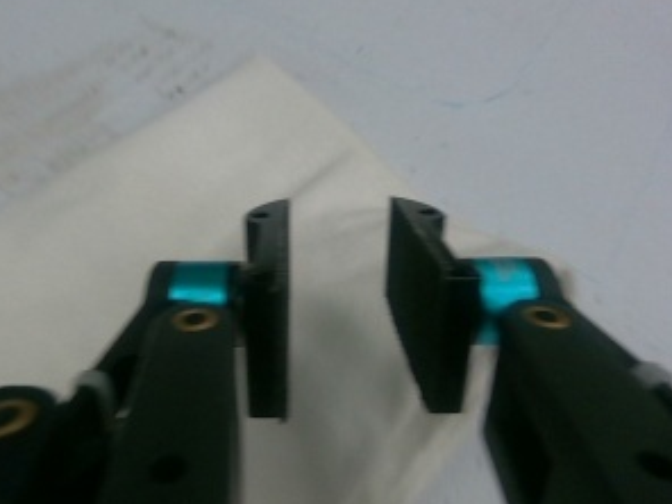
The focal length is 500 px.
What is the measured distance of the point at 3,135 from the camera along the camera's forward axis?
8.12 inches

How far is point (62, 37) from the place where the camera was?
0.811 feet

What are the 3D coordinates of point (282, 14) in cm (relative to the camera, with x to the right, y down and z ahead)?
(-3.0, -13.4, 27.4)

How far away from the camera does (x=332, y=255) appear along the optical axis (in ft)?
0.621

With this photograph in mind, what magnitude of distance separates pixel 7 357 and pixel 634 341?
215mm

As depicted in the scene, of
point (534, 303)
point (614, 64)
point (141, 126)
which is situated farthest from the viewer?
point (614, 64)

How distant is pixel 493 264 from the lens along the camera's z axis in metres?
0.089

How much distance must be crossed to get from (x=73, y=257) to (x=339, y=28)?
18.6 cm

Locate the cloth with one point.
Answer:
(35, 314)

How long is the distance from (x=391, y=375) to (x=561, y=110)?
0.540 ft

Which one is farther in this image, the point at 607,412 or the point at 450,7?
the point at 450,7

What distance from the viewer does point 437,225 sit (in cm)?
10.3

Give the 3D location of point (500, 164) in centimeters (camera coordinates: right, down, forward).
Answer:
(7.2, -3.9, 22.5)

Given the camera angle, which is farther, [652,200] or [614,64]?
[614,64]

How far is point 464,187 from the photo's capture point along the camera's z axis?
21.6 cm

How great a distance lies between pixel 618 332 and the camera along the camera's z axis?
7.30 inches

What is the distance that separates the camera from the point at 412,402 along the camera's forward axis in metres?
0.163

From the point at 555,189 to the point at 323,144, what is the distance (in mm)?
101
